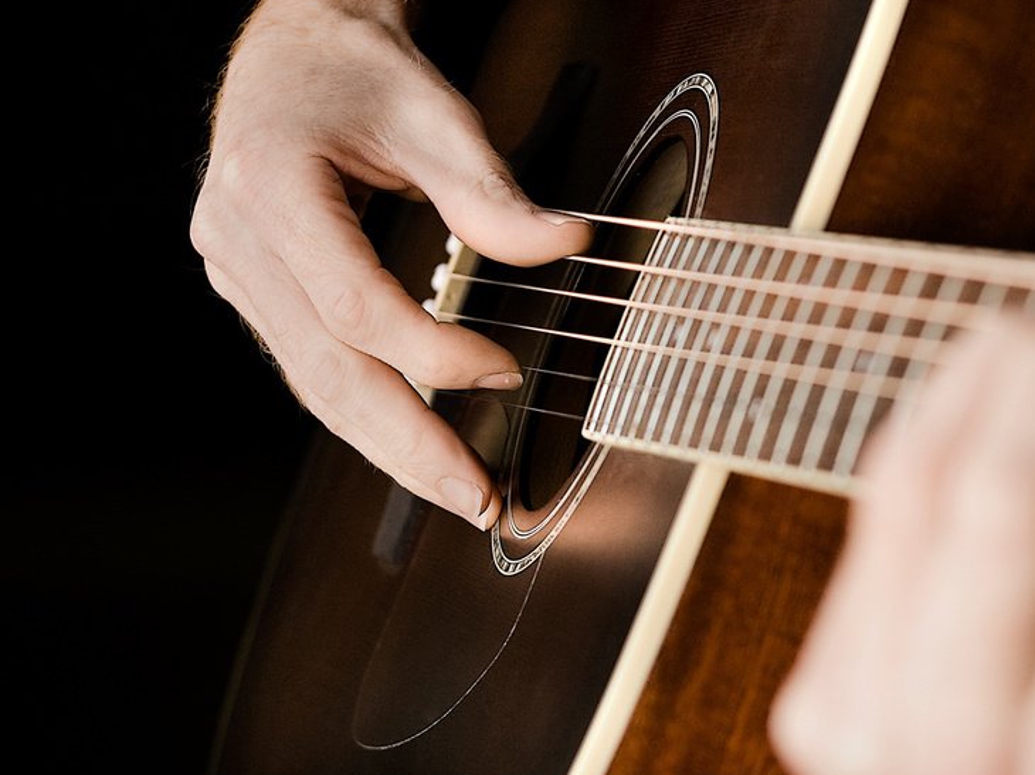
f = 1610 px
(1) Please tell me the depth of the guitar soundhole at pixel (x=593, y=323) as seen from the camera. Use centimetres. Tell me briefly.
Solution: It's about 40cm away.
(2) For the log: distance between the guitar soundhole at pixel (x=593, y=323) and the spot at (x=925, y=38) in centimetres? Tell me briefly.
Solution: 12cm
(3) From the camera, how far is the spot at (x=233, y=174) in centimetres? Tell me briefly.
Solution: The spot at (x=233, y=174) sits about 43cm away.
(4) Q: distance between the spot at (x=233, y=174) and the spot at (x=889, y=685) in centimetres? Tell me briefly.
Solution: approx 26cm
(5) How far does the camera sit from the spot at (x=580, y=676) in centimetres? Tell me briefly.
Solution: 34cm from the camera.
